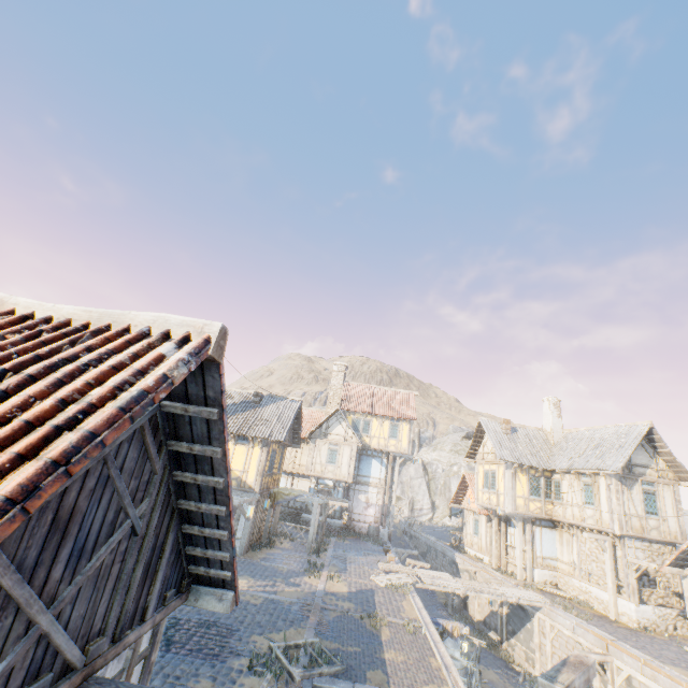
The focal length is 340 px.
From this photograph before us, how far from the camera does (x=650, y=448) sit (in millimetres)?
19672

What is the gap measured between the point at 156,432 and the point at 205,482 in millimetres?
819

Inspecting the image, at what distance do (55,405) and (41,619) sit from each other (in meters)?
1.66

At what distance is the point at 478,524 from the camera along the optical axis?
27828 mm

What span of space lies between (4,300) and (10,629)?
2.67m

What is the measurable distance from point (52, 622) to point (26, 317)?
244 centimetres

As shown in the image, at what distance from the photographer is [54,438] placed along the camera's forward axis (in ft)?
5.97

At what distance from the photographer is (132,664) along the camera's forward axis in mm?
4059

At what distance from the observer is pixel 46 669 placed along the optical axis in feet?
8.37

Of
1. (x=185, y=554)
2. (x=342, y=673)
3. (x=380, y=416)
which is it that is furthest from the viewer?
(x=380, y=416)

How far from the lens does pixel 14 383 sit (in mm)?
2178

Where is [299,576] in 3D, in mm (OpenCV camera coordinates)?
(-2068, 10788, 15945)

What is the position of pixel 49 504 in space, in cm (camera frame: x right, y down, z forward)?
(-203, 111, 238)

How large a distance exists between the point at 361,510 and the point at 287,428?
1337 cm

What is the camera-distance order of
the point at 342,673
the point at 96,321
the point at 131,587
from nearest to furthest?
the point at 96,321, the point at 131,587, the point at 342,673

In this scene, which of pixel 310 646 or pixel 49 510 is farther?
pixel 310 646

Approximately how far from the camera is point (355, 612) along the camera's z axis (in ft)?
42.6

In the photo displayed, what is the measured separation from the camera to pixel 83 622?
286cm

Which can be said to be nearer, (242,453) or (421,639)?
(421,639)

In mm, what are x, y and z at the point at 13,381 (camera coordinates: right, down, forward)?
(-2100, 236, 2186)

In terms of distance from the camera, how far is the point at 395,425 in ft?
101

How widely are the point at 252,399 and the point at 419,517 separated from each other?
159ft

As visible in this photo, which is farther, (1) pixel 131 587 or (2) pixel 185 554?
(2) pixel 185 554
